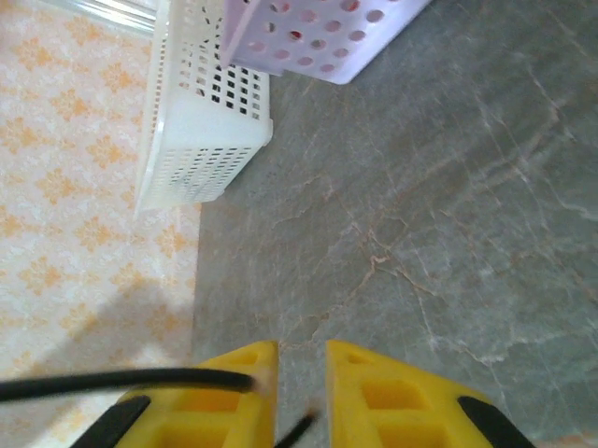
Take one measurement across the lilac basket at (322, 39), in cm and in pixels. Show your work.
Actual size ≈ 9.4 cm
Edge pixels: (221, 42), (390, 42)
Apparent size = 390 − 221 = 169 px
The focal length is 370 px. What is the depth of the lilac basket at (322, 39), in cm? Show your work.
Distance = focal length × actual size / apparent size = 370 × 9.4 / 169 = 20.6 cm
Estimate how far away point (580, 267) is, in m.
0.11
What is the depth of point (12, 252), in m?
0.54
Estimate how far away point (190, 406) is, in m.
0.07
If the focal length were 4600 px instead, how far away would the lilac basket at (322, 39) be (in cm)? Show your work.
Distance = focal length × actual size / apparent size = 4600 × 9.4 / 169 = 255.9 cm
